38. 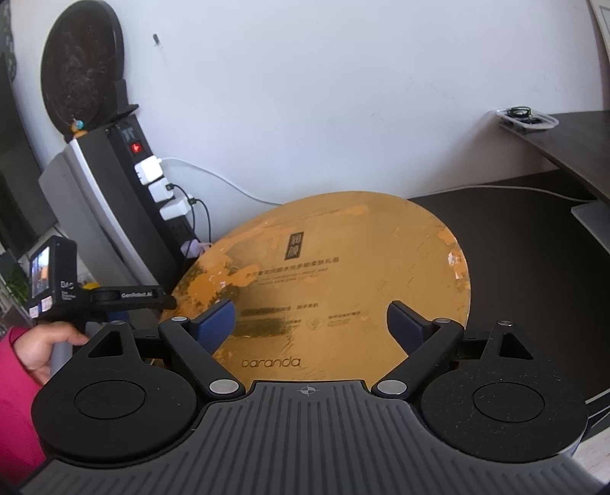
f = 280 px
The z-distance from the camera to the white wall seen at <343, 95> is 19.0 in.
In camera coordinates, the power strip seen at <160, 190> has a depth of 20.9 in.
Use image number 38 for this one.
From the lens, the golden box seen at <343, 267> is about 11.6 in away.
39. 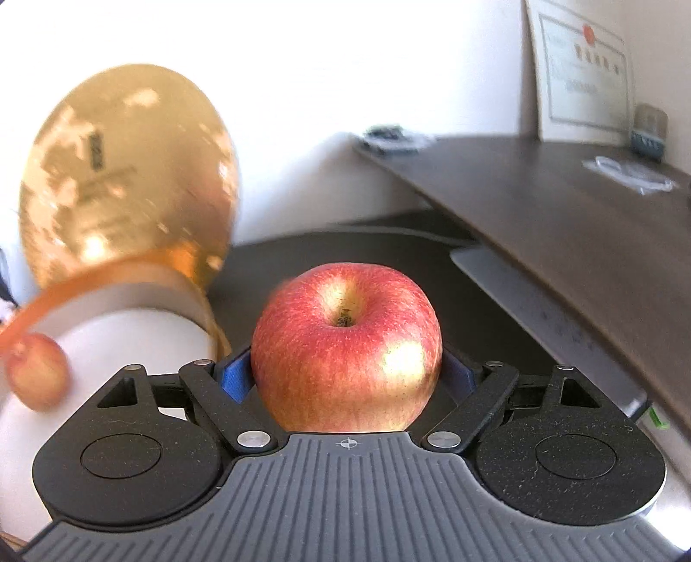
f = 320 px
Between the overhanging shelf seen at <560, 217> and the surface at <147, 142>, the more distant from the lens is the surface at <147, 142>.
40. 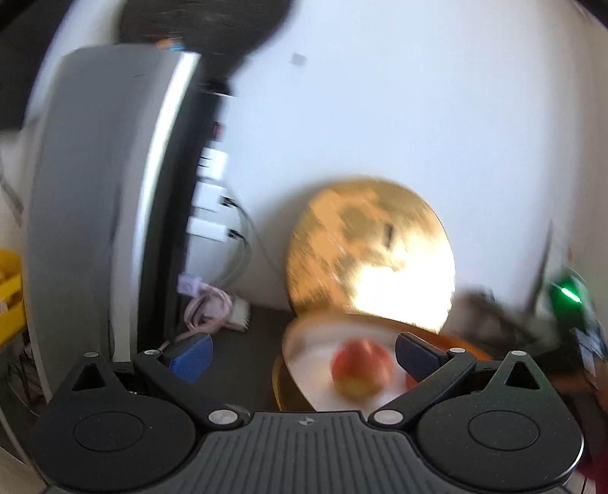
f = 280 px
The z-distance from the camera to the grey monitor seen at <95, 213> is 11.6 in.
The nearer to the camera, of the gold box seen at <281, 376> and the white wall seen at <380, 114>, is the gold box.
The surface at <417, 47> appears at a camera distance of 19.7 in.
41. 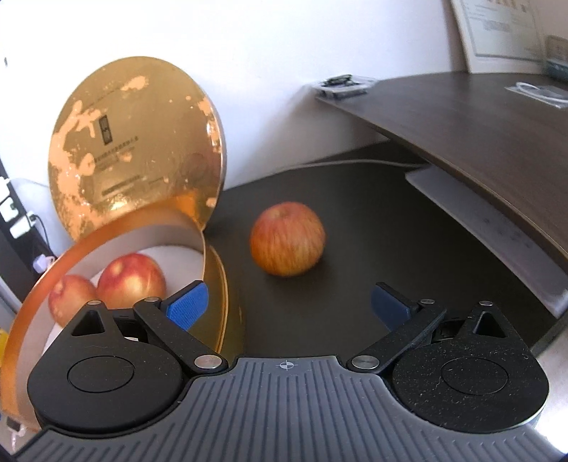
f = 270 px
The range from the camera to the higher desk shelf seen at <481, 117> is 7.8 in.
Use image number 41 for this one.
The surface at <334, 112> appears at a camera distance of 18.6 in.
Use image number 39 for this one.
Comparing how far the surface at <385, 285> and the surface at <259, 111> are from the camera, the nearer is the surface at <385, 285>.
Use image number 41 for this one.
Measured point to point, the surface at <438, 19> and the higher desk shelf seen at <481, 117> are 15.5 in apart.
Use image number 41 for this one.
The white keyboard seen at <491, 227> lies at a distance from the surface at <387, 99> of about 8.5 in.
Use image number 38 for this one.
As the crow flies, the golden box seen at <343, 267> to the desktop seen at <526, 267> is 10.6 in.
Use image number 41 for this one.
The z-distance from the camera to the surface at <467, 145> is 6.4 in.
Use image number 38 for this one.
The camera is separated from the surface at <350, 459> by 1.5 in.
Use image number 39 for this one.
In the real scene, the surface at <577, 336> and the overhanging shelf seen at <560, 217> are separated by 5.7 in, point to point.
